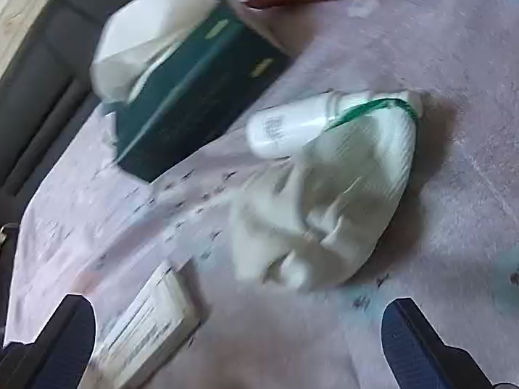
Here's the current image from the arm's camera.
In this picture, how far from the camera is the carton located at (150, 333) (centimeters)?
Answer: 26.4 cm.
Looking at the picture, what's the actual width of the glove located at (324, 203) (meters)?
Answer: 0.051 m.
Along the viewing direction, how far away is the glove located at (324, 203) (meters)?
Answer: 0.167 m.
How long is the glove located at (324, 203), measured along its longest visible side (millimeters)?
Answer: 90 mm.
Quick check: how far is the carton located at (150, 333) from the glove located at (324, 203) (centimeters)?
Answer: 15.7 cm.
